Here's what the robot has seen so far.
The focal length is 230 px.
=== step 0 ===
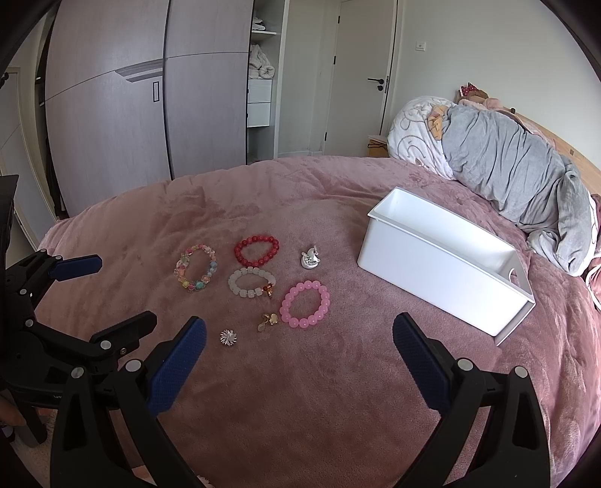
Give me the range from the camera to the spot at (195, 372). 204 mm or so.
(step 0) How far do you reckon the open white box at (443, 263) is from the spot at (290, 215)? Around 285 mm, point to point.
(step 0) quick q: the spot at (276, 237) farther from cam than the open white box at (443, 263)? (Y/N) Y
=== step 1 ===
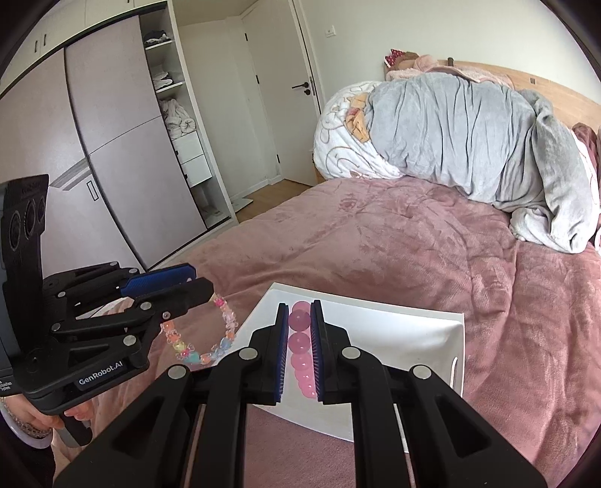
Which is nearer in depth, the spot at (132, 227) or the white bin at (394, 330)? The white bin at (394, 330) is nearer the lens.
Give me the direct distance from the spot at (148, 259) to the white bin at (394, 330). ~1730 mm
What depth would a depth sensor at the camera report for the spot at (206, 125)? Depth: 1861 mm.
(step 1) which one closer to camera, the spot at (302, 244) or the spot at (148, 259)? The spot at (302, 244), I think.
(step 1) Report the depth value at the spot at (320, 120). Looks like 832 mm.
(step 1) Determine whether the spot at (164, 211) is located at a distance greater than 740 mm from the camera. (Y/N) Y
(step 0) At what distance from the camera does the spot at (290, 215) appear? Roughly 438 mm.
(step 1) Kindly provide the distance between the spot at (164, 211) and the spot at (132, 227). Somewhere around 276 mm.
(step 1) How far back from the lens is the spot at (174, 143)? 1350 mm.
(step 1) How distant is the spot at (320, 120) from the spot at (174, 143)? approx 1141 mm
